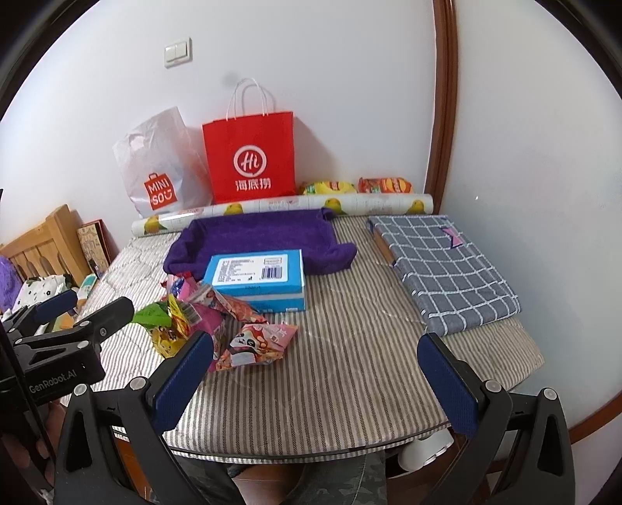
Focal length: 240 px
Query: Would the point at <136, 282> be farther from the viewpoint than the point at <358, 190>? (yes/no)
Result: No.
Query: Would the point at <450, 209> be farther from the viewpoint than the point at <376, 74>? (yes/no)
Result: Yes.
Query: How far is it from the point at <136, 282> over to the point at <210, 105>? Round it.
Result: Approximately 0.51 metres.
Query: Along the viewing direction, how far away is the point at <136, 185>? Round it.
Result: Its depth is about 0.50 metres.
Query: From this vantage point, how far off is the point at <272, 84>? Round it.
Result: About 0.51 metres from the camera.
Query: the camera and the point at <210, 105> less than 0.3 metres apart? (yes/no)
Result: No.
